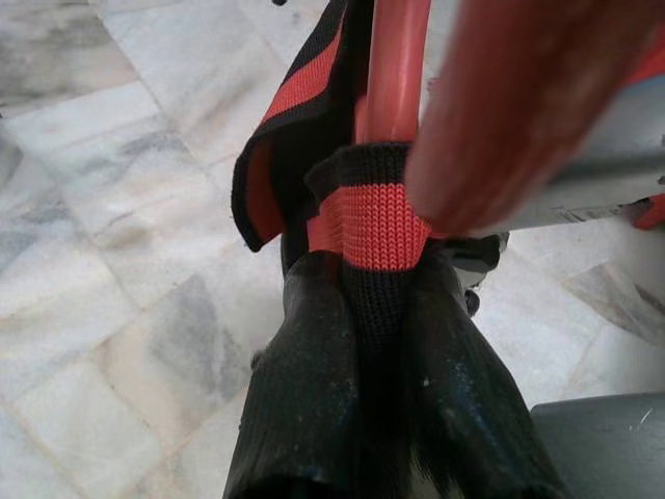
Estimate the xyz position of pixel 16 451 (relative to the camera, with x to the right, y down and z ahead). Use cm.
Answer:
(-55.7, 35.3, 72.1)

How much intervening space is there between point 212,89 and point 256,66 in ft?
0.430

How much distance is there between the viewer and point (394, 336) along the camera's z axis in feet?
0.222

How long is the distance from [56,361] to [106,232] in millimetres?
268

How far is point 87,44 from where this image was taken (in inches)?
40.65

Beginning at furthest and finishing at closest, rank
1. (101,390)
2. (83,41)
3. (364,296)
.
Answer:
1. (83,41)
2. (101,390)
3. (364,296)

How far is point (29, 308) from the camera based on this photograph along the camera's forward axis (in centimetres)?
80.7

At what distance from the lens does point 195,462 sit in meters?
0.740

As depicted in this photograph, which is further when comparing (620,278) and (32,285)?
(620,278)

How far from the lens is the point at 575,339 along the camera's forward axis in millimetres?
897

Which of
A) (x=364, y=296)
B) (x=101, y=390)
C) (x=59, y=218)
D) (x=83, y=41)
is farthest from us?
(x=83, y=41)

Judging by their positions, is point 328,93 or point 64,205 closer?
point 328,93

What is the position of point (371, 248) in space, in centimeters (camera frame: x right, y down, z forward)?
(0.6, 0.0, 6.9)

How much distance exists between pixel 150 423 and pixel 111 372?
122mm

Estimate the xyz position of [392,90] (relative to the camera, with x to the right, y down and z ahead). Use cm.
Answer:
(1.0, -2.7, 7.2)

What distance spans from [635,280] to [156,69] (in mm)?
1254

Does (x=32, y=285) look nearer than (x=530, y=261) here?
Yes

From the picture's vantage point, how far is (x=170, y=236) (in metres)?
0.881

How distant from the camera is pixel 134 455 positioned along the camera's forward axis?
73.4 cm

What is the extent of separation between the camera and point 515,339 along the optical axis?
0.886 m

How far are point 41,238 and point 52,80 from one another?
40.9cm

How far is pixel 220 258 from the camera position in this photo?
87.5 centimetres

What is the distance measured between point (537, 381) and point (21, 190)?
1169 millimetres
